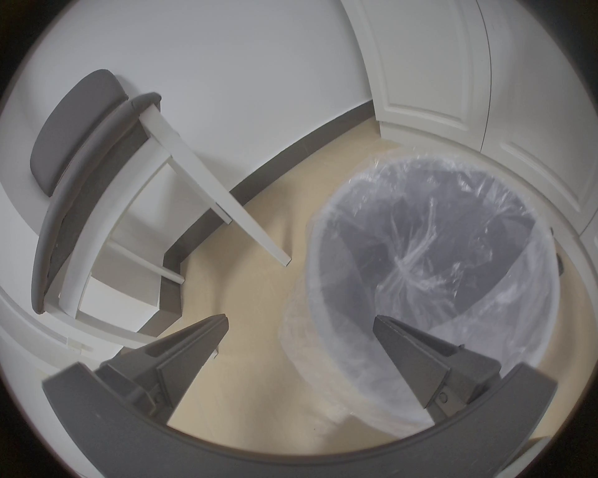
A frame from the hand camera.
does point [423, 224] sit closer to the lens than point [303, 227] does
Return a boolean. true
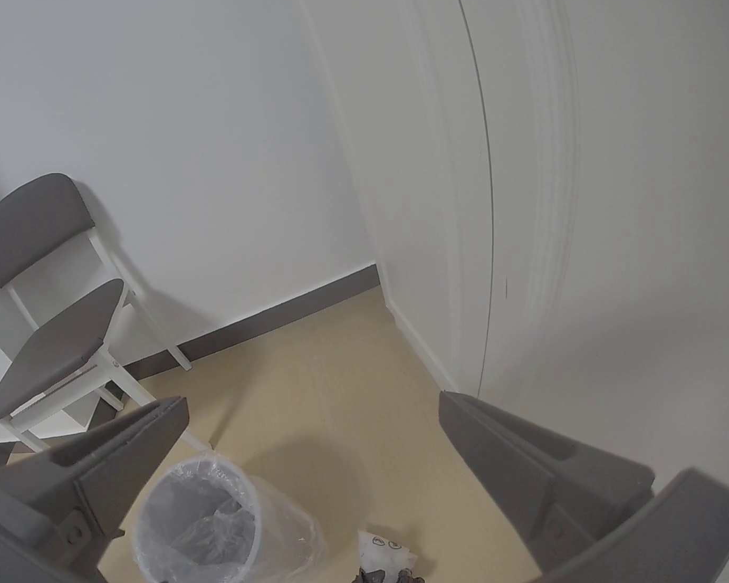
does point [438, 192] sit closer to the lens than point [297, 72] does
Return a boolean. true
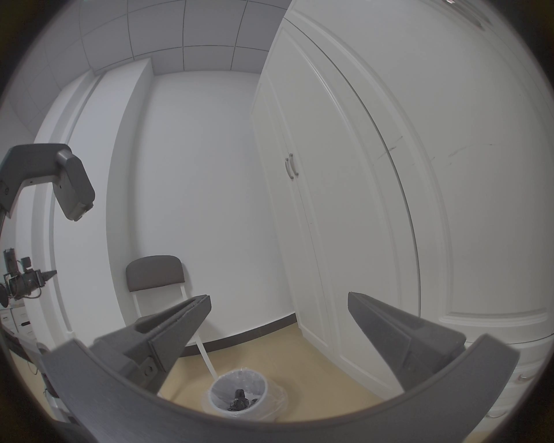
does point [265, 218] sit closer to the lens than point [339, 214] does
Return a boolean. false
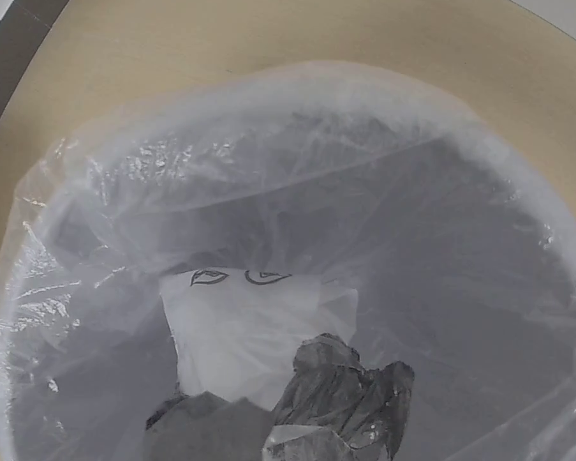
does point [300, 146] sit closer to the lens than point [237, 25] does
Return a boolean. true
